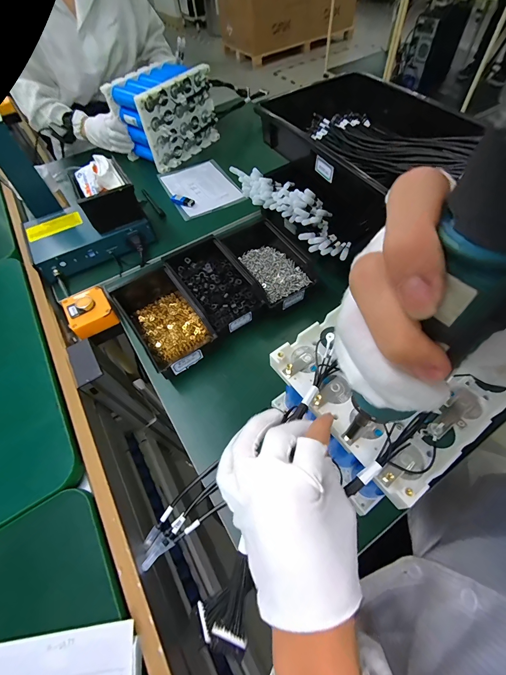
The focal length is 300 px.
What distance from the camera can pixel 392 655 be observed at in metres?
0.36

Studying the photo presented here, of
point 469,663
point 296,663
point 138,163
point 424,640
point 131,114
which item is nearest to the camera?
point 296,663

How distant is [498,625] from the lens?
0.25m

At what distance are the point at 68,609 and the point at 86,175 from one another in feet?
2.58

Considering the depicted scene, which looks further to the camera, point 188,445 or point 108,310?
point 108,310

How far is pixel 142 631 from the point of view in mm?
287

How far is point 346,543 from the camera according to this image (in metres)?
0.20

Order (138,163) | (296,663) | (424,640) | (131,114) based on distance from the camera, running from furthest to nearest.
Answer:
(138,163) > (131,114) > (424,640) > (296,663)

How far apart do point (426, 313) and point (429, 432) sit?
222mm

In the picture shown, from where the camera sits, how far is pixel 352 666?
18.0 cm

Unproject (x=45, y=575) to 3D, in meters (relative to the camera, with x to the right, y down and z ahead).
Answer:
(-0.342, 0.392, 0.493)

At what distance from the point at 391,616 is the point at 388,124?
95.4 cm

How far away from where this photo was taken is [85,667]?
273 mm

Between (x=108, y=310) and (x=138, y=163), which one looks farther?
(x=138, y=163)

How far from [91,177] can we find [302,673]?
75.3 centimetres

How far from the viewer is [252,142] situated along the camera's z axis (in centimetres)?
101.0

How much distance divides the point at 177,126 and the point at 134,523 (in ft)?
2.93

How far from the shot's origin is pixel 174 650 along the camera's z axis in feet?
0.98

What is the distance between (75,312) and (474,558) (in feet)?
2.08

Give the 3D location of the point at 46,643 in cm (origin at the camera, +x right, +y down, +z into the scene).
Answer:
(-19.2, 28.5, 27.9)

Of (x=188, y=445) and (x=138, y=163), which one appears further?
(x=138, y=163)

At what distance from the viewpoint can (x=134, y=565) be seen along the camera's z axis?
1.053ft

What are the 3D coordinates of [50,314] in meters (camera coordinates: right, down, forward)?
(-0.353, -0.041, 0.522)
